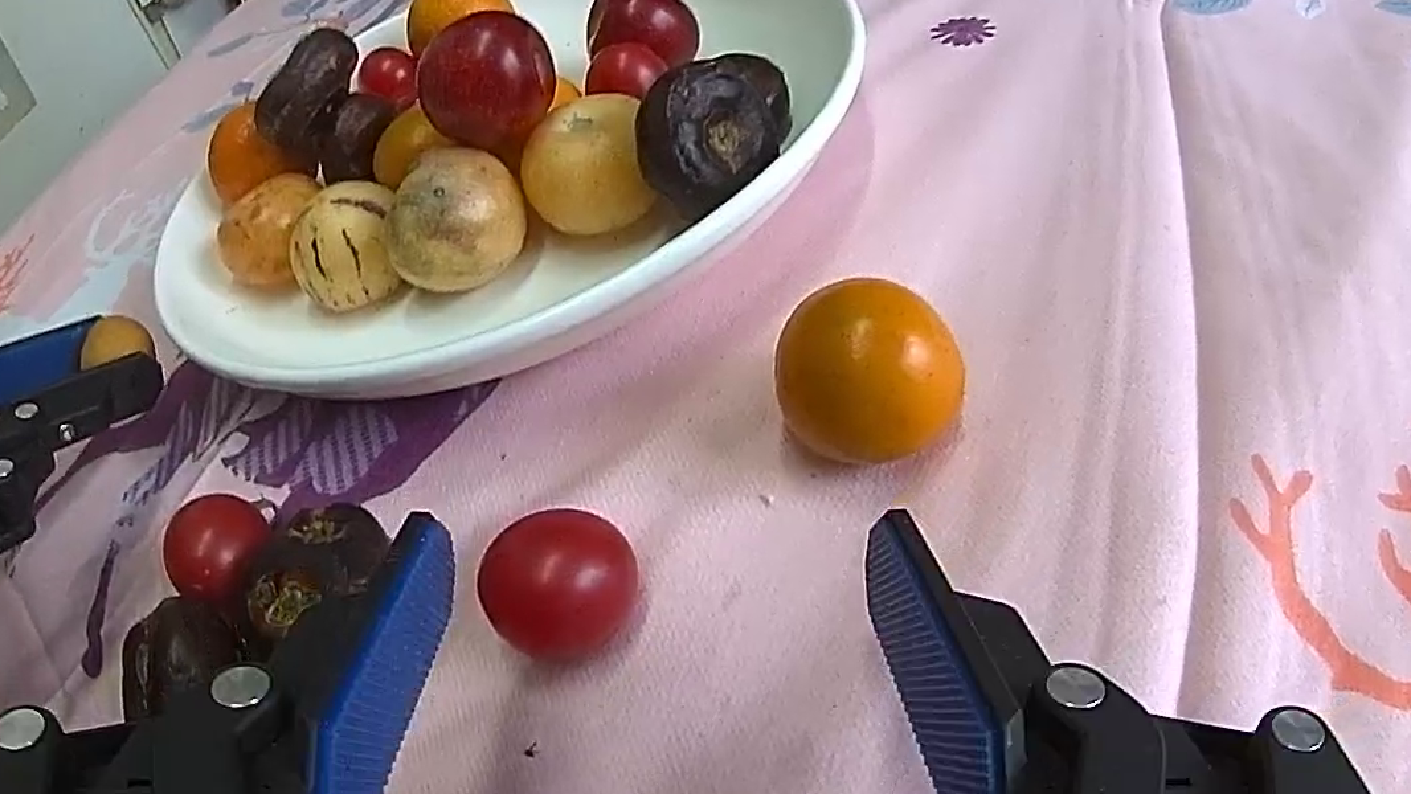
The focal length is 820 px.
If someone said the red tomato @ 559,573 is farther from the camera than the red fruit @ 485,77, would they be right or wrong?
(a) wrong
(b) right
(a) wrong
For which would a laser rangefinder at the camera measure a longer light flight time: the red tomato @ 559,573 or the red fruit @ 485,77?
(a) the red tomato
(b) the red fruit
(b) the red fruit
